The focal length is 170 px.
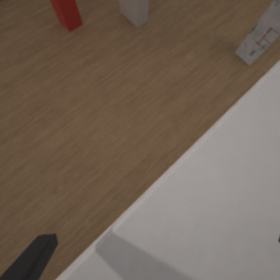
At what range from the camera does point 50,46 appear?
1.183m

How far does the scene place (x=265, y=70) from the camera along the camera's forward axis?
119.0 cm

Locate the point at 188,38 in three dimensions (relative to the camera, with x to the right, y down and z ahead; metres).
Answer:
(0.355, -0.732, 1.240)

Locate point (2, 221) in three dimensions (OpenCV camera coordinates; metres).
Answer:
(-0.689, 0.410, 0.902)

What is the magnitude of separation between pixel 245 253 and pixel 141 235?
61mm

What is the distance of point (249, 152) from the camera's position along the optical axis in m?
0.112

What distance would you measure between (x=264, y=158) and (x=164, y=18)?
1.482 metres

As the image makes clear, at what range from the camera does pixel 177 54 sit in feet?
3.936

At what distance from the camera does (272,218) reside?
0.102m

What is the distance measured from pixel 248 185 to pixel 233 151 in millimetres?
23

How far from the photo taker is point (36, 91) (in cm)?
109.4

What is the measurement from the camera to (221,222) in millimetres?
100

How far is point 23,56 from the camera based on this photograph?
115.6cm

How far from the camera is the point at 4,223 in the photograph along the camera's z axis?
2.949ft

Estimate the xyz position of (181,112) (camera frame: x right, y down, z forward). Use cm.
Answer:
(26.8, -17.6, 108.7)
